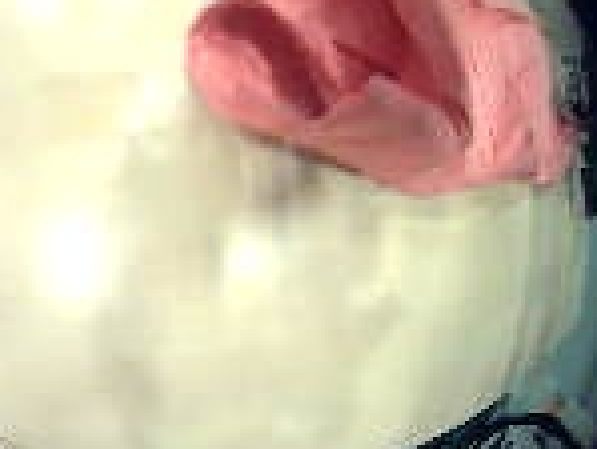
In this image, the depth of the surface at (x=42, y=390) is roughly 0.153 metres.
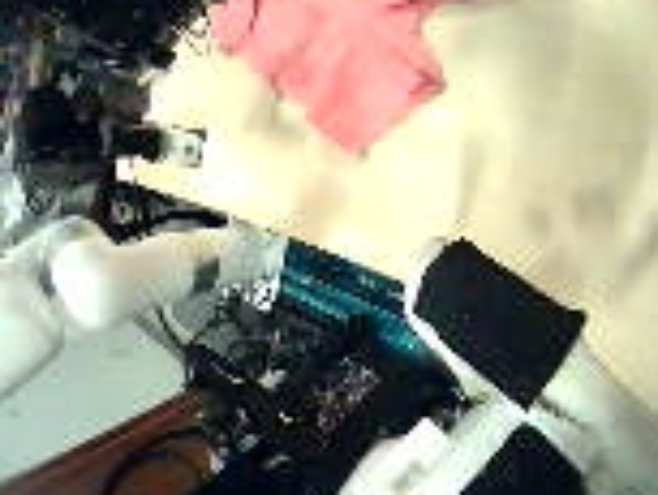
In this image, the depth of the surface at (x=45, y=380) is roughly 1.282 metres.
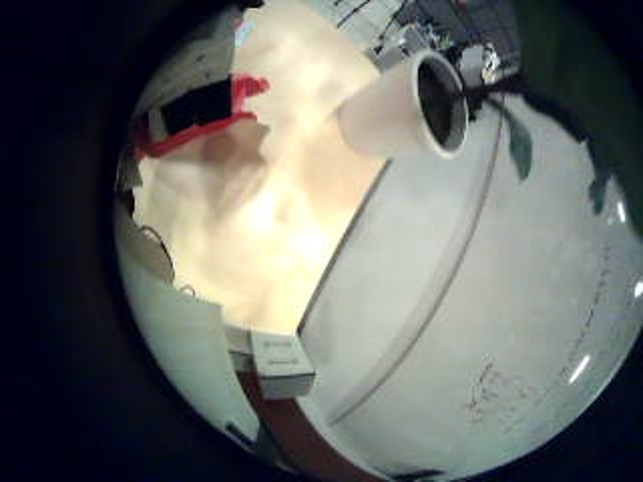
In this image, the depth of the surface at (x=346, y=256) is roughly 1.009 metres.
